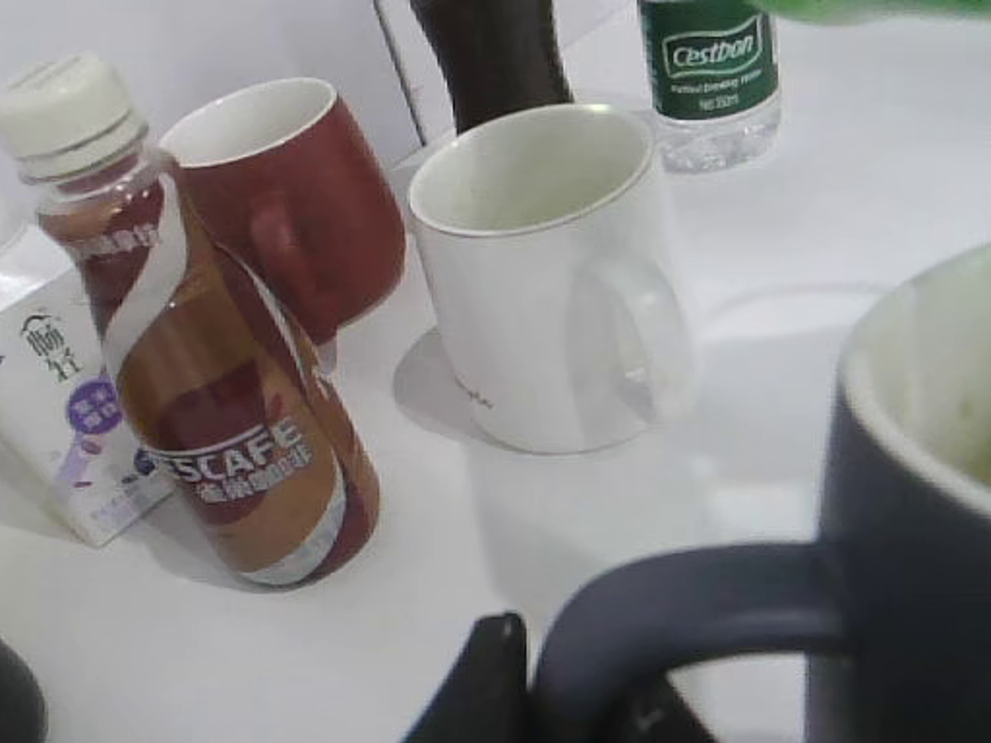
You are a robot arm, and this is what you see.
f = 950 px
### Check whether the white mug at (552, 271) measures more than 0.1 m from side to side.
No

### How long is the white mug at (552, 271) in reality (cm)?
11.8 cm

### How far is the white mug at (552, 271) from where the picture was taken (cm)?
27.7 cm

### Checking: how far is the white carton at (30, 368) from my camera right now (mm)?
305 mm

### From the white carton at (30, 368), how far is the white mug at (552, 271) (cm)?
17.0 cm

